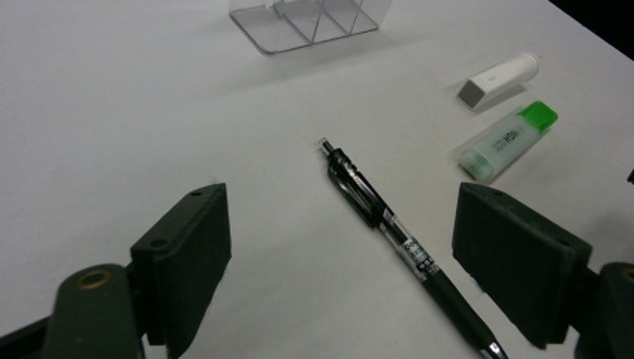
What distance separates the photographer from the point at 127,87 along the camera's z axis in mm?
190

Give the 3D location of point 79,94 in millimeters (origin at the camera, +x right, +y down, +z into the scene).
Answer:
(-131, -47, 179)

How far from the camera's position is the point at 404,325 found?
0.15 m

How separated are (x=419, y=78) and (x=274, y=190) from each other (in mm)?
171

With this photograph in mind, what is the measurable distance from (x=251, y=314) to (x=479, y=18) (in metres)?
0.40

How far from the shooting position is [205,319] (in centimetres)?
13.3

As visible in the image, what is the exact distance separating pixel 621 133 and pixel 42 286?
0.44 meters

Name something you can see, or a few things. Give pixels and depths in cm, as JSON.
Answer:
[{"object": "pen", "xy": [396, 231], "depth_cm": 17.3}]

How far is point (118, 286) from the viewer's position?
2.36 inches

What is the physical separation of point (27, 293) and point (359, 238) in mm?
143

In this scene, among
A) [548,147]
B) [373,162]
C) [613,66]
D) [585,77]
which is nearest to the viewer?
[373,162]

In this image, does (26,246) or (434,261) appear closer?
(26,246)

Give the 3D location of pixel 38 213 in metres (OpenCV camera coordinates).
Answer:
(-0.120, 0.015, 0.139)

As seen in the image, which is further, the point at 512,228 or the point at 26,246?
the point at 26,246

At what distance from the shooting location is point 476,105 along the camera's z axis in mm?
259

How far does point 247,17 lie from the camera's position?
0.24 meters

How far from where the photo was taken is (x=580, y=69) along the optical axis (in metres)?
0.36

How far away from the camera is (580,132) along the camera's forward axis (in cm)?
28.7
